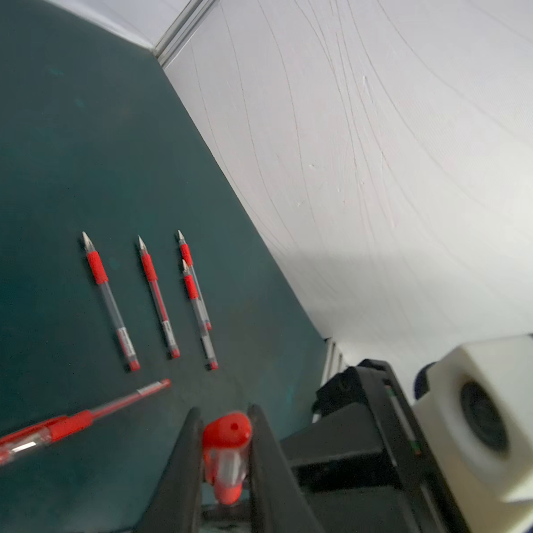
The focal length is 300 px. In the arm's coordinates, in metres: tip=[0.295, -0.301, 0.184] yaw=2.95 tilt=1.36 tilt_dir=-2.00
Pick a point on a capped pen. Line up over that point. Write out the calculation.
Capped pen: pixel (76, 422)
Where the gripper would land: (13, 496)
Error right in the picture ≈ 0.022 m
Error up in the picture ≈ 0.043 m
Picture right, in the arm's axes = (cos(yaw), sin(yaw)) = (cos(2.95), sin(2.95)) = (-0.982, 0.190)
Picture up, in the arm's axes = (-sin(yaw), cos(yaw)) = (-0.190, -0.982)
Move = error right · picture right + error up · picture up = 0.022 · (-0.982, 0.190) + 0.043 · (-0.190, -0.982) = (-0.030, -0.038) m
Target = tip + move = (0.295, -0.301) + (-0.030, -0.038) = (0.265, -0.339) m
Distance to move = √((-0.030)² + (-0.038)²) = 0.048 m
Lined up before the move (within 0.02 m)? 0.048 ≥ 0.02, so no
